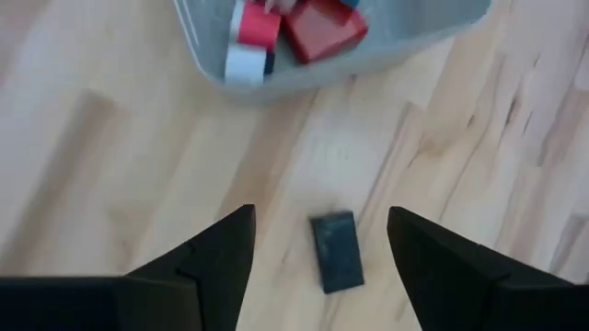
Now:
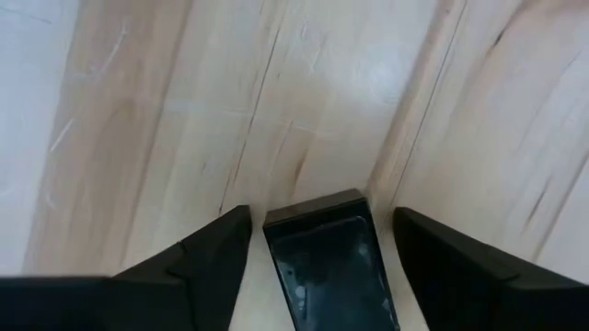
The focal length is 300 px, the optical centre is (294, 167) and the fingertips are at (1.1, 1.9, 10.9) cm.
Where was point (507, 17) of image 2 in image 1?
[413, 154]
